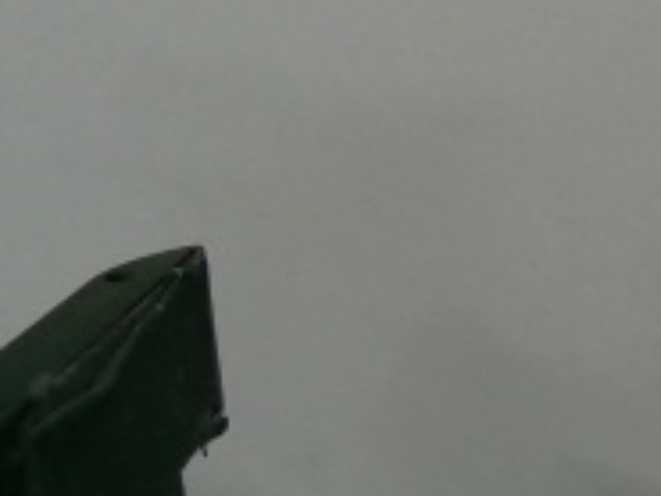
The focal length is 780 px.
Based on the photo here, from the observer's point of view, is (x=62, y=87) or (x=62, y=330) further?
(x=62, y=87)

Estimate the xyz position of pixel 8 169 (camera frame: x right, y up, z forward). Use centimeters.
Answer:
(-6.4, 1.6, 17.5)

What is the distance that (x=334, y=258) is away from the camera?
156mm

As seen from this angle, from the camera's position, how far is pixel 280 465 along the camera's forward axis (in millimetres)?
135

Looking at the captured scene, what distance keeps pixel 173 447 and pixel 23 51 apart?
0.448 feet

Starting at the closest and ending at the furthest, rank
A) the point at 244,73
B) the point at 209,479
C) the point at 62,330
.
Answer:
the point at 62,330, the point at 209,479, the point at 244,73

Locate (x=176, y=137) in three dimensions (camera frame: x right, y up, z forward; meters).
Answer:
(-0.031, 0.024, 0.176)

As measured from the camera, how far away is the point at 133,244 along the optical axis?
0.531ft

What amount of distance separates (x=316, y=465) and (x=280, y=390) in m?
0.015

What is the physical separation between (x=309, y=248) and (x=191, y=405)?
0.072 meters

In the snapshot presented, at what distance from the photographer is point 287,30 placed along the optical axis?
19.1 cm

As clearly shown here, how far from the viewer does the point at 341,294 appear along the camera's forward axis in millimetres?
152

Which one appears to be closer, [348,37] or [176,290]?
[176,290]

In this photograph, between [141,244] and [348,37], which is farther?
[348,37]

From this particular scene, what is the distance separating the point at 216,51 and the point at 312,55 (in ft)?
0.072

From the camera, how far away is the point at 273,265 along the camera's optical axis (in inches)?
6.15

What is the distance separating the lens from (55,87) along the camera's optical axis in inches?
7.34

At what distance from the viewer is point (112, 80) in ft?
0.612

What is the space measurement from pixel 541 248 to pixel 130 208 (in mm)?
83

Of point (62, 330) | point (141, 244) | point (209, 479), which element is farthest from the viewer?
point (141, 244)

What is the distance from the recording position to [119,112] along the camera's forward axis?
0.181m

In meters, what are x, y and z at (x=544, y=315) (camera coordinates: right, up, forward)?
(0.041, -0.013, 0.145)

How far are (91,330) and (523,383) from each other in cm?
8.5
